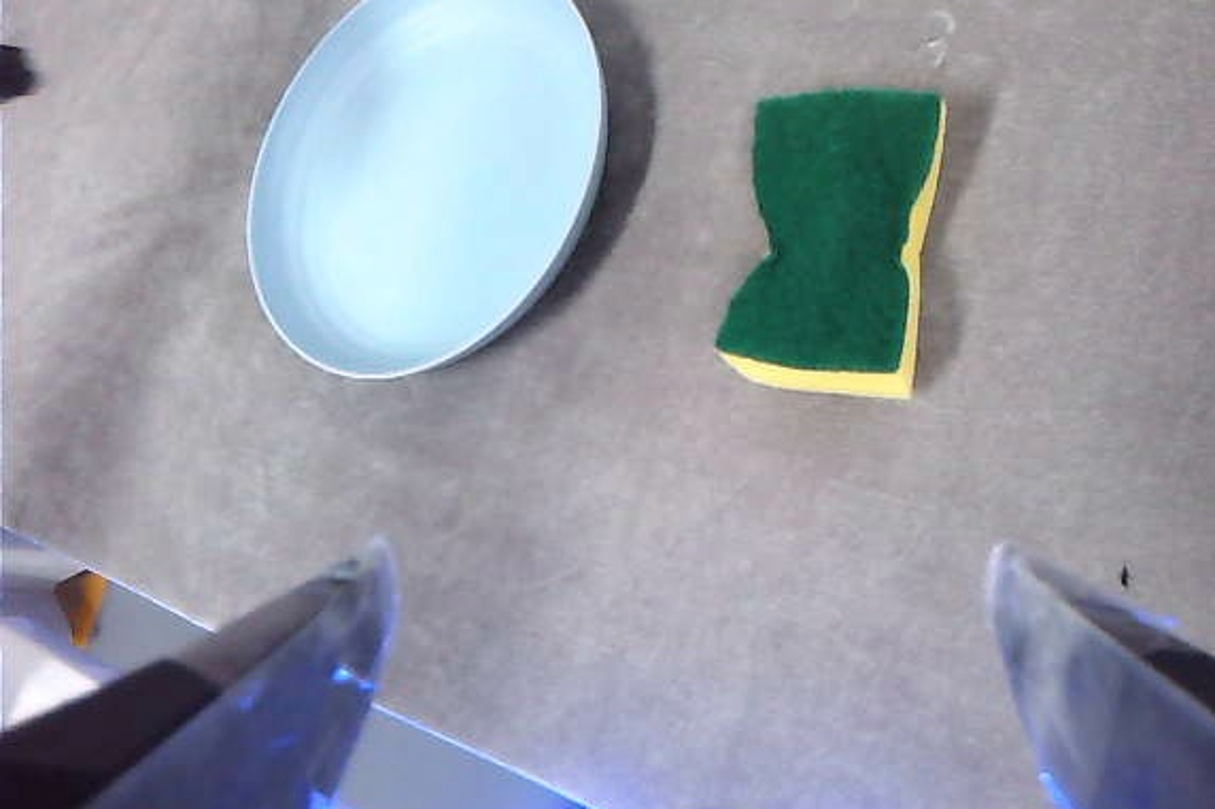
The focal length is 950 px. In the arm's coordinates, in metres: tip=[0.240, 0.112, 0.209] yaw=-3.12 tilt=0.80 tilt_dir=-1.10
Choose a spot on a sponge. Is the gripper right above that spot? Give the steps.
Sponge: at (823, 317)
Going straight down, the gripper lands at: (950, 657)
Error right in the image ≈ -0.025 m
Error up in the image ≈ 0.106 m
Image right, in the arm's axes = (cos(yaw), sin(yaw)) = (cos(-3.12), sin(-3.12)) = (-1.000, -0.022)
Image up, in the arm's axes = (-sin(yaw), cos(yaw)) = (0.022, -1.000)
Move = error right · image right + error up · image up = -0.025 · (-1.000, -0.022) + 0.106 · (0.022, -1.000) = (0.027, -0.105) m
Target = tip + move = (0.240, 0.112) + (0.027, -0.105) = (0.267, 0.007) m
Length of the move = √(0.027² + (-0.105)²) = 0.108 m
Lined up (within 0.02 m)? 0.108 ≥ 0.02, so no
